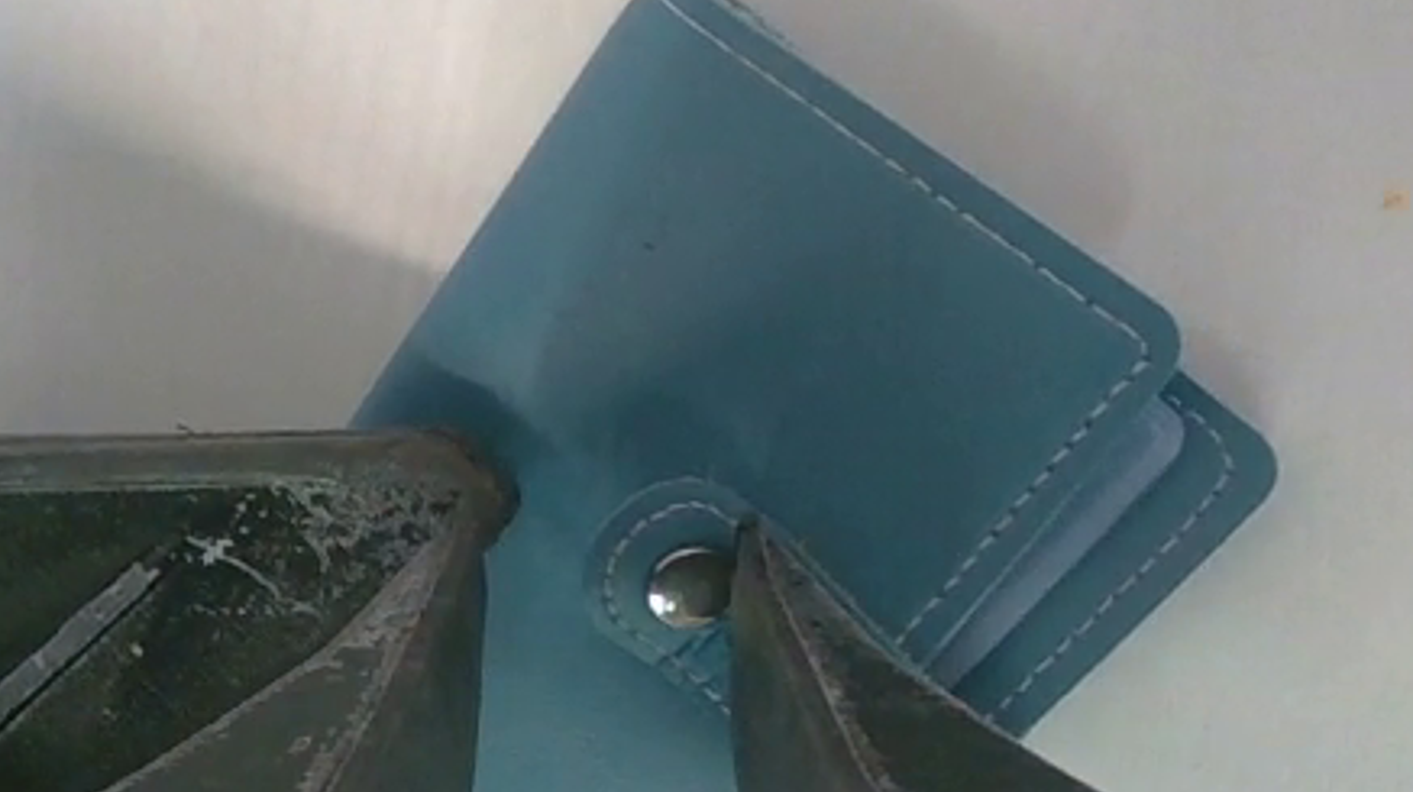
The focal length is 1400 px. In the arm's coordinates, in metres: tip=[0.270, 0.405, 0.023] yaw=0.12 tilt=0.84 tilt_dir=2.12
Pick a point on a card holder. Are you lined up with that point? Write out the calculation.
Card holder: at (822, 331)
Spot straight below the gripper: (609, 566)
Offset right in the picture ≈ 0.022 m
Offset up in the picture ≈ 0.027 m
Picture right, in the arm's axes = (cos(yaw), sin(yaw)) = (cos(0.12), sin(0.12)) = (0.993, 0.120)
Picture up, in the arm's axes = (-sin(yaw), cos(yaw)) = (-0.120, 0.993)
Move = offset right * picture right + offset up * picture up = 0.022 * (0.993, 0.120) + 0.027 * (-0.120, 0.993) = (0.019, 0.029) m
Goal = tip + move = (0.270, 0.405) + (0.019, 0.029) = (0.289, 0.434) m
Distance to move = sqrt(0.019^2 + 0.029^2) = 0.035 m
Lined up (within 0.02 m)? 0.035 >= 0.02, so no
